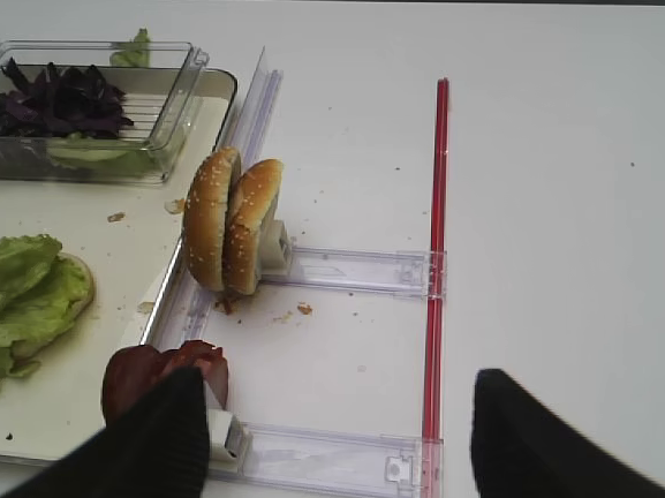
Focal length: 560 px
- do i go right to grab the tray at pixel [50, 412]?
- No.
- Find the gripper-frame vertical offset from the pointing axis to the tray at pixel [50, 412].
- Down 0.148 m.
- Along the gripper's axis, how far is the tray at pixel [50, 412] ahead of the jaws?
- Roughly 0.198 m.
